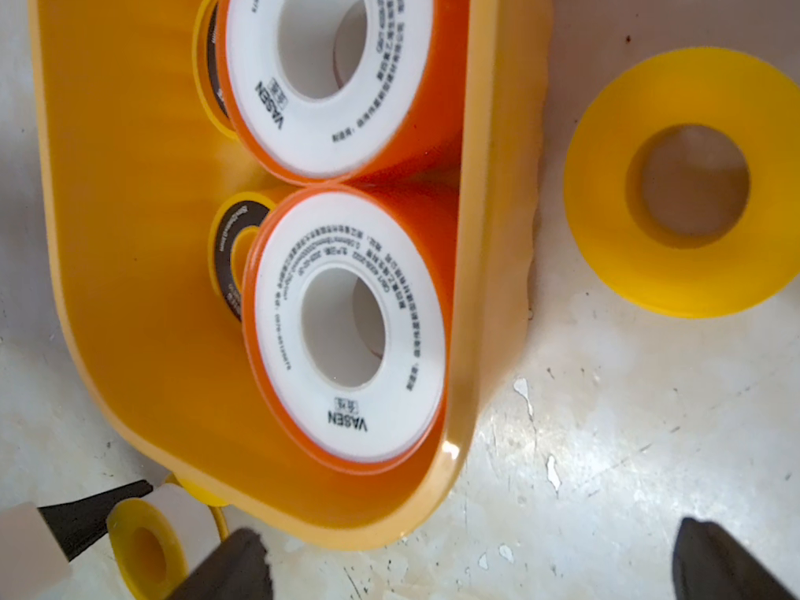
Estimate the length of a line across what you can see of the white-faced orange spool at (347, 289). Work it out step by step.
Actual span ≈ 7.2 cm
Edge pixels: (338, 470), (353, 188)
Apparent span = √((353 - 338)² + (470 - 188)²) = 282 px
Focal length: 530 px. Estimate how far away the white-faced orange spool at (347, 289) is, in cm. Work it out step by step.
Distance = focal length × actual span / apparent span = 530 × 7.2 / 282 = 13.5 cm
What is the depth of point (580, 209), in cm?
13.6
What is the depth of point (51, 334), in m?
0.33
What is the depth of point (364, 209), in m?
0.14
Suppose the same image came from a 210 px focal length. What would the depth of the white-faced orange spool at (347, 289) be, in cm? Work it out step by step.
Distance = focal length × actual span / apparent span = 210 × 7.2 / 282 = 5.4 cm
